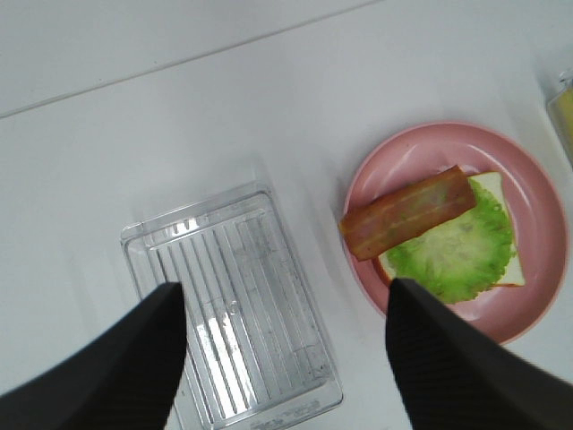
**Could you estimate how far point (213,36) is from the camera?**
about 457mm

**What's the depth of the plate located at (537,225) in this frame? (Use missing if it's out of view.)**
about 426mm

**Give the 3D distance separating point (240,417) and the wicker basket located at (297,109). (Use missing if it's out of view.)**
missing

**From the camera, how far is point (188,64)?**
about 451mm

